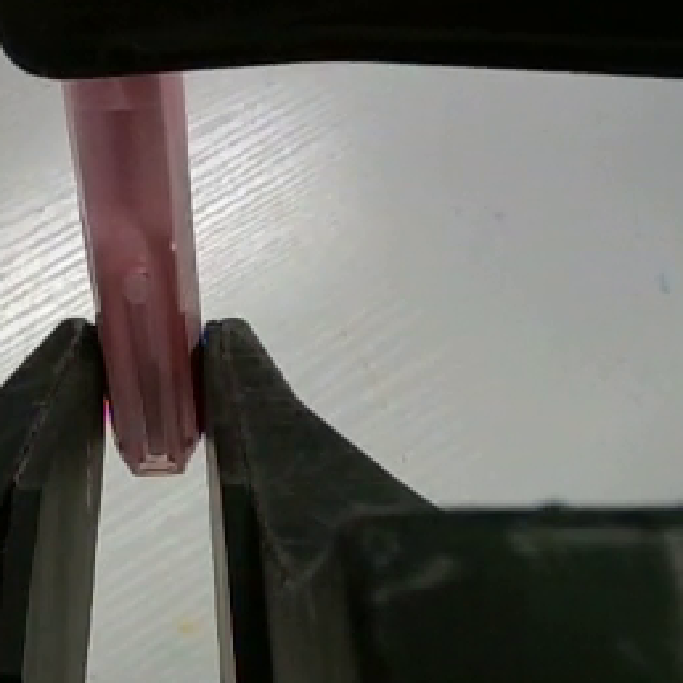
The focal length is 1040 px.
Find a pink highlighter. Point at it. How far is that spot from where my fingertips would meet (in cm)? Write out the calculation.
Where the fingertips would meet: at (154, 336), depth ≈ 14.9 cm
Pink highlighter: at (125, 117), depth ≈ 11.7 cm
Ahead = object depth - fingertip depth = 11.7 - 14.9 = -3.2 cm
Right of the fingertips ≈ -0.2 cm
Down from the fingertips ≈ -2.8 cm
Distance = sqrt(ahead^2 + right^2 + down^2) = sqrt((-3.2)^2 + (-0.2)^2 + (-2.8)^2) = 4.3 cm
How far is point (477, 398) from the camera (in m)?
0.350
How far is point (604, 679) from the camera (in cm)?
3.1
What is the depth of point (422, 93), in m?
0.395
